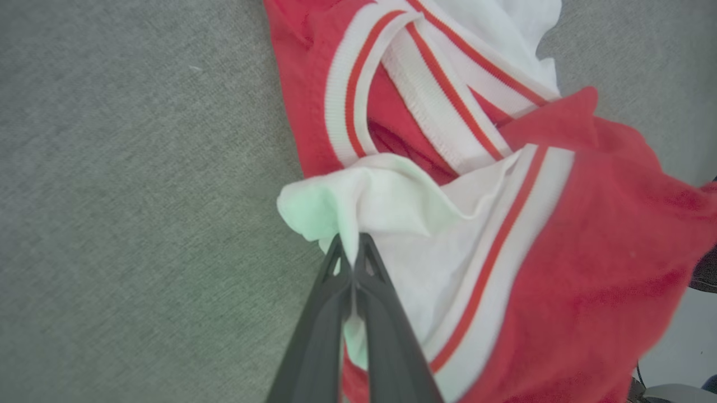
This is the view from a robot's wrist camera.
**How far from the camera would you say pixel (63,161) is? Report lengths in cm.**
10.0 centimeters

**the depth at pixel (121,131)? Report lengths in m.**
0.103 meters

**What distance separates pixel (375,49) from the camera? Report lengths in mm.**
91 millimeters

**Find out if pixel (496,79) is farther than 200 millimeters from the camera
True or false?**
false

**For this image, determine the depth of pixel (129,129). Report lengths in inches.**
4.1 inches

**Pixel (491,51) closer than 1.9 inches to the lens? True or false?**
false

